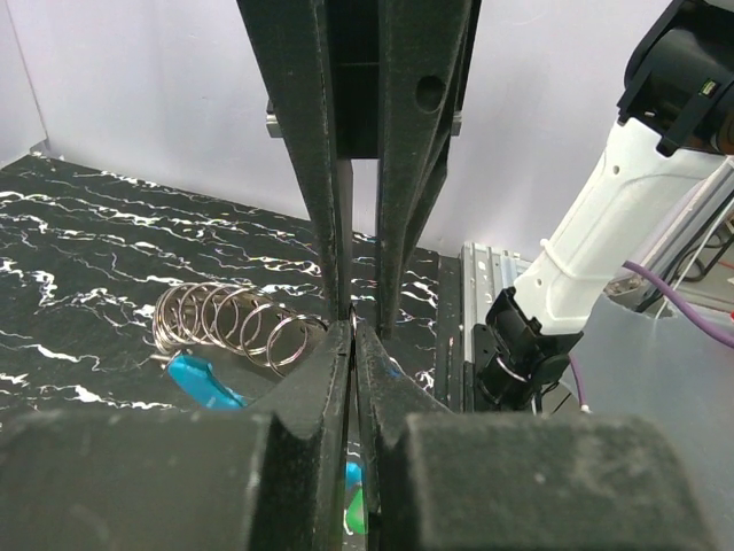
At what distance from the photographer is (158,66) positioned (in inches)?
25.22

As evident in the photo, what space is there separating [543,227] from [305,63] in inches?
26.93

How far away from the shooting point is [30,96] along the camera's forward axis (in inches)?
28.35

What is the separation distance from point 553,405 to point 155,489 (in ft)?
1.951

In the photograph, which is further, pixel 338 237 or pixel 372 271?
pixel 372 271

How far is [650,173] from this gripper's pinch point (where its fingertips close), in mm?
292

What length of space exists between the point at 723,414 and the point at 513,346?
36.8 cm

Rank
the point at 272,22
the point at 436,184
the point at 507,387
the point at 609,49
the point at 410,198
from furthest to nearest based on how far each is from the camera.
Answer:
the point at 609,49
the point at 507,387
the point at 436,184
the point at 410,198
the point at 272,22

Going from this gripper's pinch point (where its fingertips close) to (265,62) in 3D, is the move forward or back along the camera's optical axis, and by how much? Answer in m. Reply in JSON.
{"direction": "back", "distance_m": 0.030}

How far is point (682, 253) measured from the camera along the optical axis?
2.173ft

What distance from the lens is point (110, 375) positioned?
0.470 m

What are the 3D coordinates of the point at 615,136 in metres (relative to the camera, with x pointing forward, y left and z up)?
(0.338, -0.195, 0.109)

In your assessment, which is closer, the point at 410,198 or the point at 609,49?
the point at 410,198

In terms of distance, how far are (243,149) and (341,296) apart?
615mm

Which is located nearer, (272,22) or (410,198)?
(272,22)

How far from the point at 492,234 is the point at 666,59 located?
45.8cm

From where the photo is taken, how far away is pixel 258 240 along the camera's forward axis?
2.225 ft

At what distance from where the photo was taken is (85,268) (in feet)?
1.885

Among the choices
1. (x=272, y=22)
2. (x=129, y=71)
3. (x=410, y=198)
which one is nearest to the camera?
(x=272, y=22)

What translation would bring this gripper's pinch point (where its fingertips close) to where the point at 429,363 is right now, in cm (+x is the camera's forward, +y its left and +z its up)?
(41.4, -9.1, -8.7)

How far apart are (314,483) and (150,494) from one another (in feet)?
0.083

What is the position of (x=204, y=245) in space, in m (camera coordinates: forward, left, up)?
(0.649, 0.223, 0.049)

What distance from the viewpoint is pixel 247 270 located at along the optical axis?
626 mm

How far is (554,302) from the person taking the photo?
415mm

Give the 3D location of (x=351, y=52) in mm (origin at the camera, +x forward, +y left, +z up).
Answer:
(136, 2, 69)

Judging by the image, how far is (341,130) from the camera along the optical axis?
0.143 metres

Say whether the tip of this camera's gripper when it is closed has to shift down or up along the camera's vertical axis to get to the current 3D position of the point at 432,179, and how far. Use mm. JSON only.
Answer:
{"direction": "up", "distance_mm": 57}
